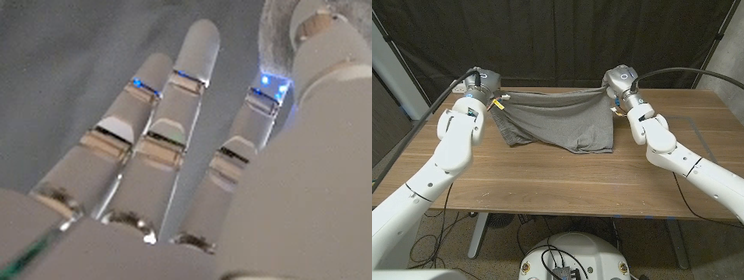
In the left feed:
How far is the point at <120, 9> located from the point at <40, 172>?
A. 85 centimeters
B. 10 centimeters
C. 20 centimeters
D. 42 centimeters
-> C
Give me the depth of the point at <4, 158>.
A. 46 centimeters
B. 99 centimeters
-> A
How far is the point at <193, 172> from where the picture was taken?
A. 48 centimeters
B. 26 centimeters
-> A
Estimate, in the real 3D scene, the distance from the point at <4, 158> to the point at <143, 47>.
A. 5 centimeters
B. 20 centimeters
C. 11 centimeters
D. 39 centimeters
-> B
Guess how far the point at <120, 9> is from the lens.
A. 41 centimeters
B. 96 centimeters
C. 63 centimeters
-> A
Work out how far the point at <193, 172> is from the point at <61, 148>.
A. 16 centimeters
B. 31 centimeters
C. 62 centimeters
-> A
